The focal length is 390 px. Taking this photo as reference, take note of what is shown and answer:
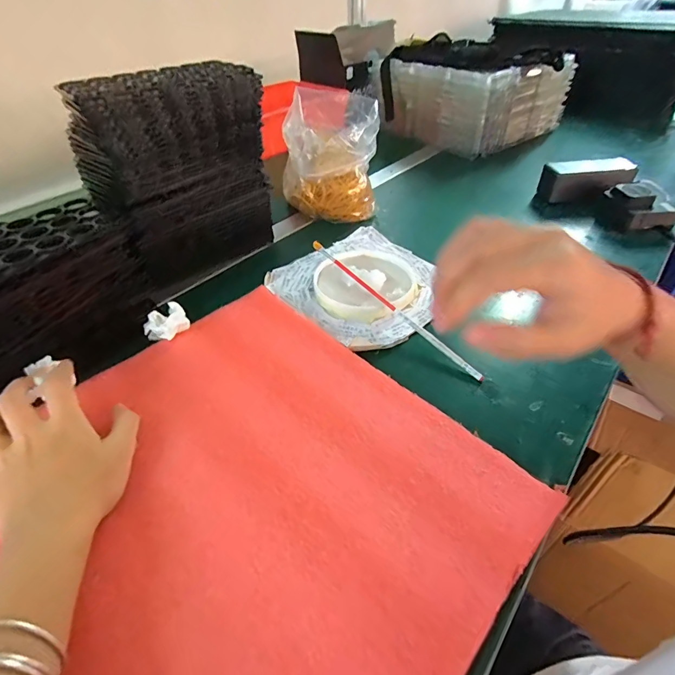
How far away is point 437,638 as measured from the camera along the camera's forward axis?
21.9cm

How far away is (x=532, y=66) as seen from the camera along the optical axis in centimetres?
74.0

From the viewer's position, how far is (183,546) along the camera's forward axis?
264 millimetres

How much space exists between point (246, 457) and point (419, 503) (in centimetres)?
13.7

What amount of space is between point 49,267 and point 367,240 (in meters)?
0.37

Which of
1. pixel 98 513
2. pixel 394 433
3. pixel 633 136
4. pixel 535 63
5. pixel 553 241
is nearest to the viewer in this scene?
pixel 553 241

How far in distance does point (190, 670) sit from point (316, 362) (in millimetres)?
236

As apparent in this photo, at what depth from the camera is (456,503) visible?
276 mm

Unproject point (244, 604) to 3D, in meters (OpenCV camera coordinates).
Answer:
(-0.057, 0.164, 0.239)

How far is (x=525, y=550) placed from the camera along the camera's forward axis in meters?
0.25

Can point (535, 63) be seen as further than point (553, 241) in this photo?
Yes

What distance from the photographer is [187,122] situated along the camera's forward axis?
1.390 ft

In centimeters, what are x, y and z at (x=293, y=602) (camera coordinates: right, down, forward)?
(-2.7, 16.3, 23.8)

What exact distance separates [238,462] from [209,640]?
111 mm

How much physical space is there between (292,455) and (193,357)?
14.8cm

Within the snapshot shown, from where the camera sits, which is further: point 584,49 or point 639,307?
point 584,49

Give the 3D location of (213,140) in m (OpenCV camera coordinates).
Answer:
(-0.144, -0.228, 0.450)

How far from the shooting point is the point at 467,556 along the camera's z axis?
249 mm

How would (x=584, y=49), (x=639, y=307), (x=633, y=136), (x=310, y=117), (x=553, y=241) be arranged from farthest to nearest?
(x=584, y=49)
(x=633, y=136)
(x=310, y=117)
(x=639, y=307)
(x=553, y=241)

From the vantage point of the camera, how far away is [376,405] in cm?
34.0

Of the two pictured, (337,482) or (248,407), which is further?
(248,407)

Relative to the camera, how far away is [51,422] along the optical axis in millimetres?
284

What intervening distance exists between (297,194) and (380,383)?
13.86 inches
